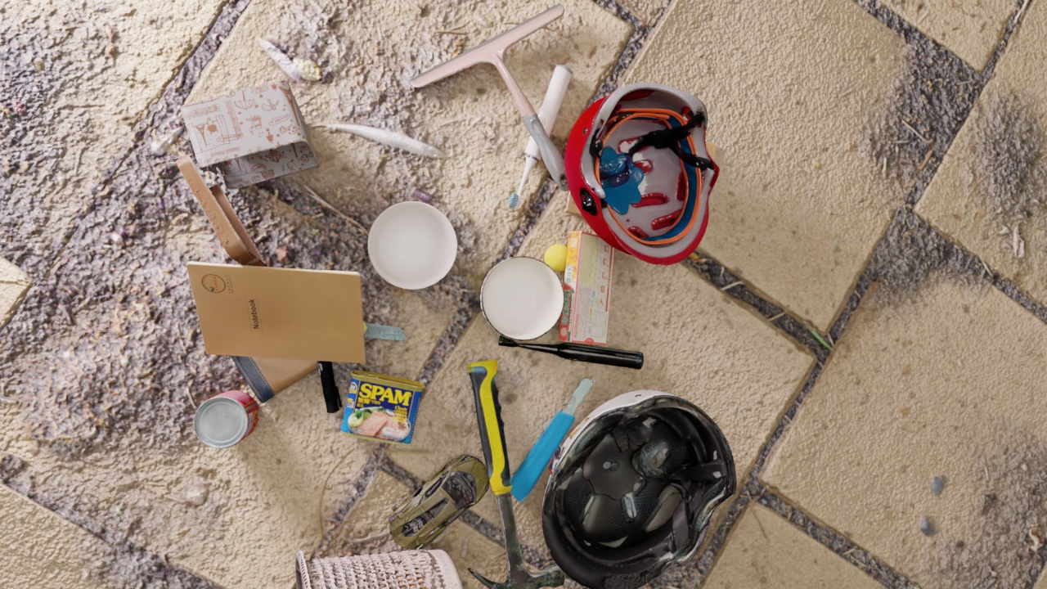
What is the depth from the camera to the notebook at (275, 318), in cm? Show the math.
Edge pixels: (195, 308), (363, 318)
Real size parallel to the image plane: about 21.2 cm
Size in the image = sqrt((363 - 195)^2 + (318 - 308)^2) = 168 px
Focal length: about 750 px
Depth = focal length * real size / size in the image = 750 * 21.2 / 168 = 94.6 cm
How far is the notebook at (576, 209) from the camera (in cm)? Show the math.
Edge pixels: (565, 208), (717, 151)
Real size parallel to the image plane: about 24.1 cm
Size in the image = sqrt((717 - 565)^2 + (208 - 151)^2) = 162 px
Depth = focal length * real size / size in the image = 750 * 24.1 / 162 = 111.6 cm
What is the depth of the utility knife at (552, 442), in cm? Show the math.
Edge pixels: (591, 379), (513, 496)
Real size parallel to the image plane: about 20.2 cm
Size in the image = sqrt((591 - 513)^2 + (496 - 379)^2) = 141 px
Depth = focal length * real size / size in the image = 750 * 20.2 / 141 = 107.4 cm
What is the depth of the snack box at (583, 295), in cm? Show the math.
Edge pixels: (591, 234), (582, 343)
Real size parallel to the image plane: about 15.7 cm
Size in the image = sqrt((591 - 582)^2 + (343 - 234)^2) = 109 px
Depth = focal length * real size / size in the image = 750 * 15.7 / 109 = 108.0 cm
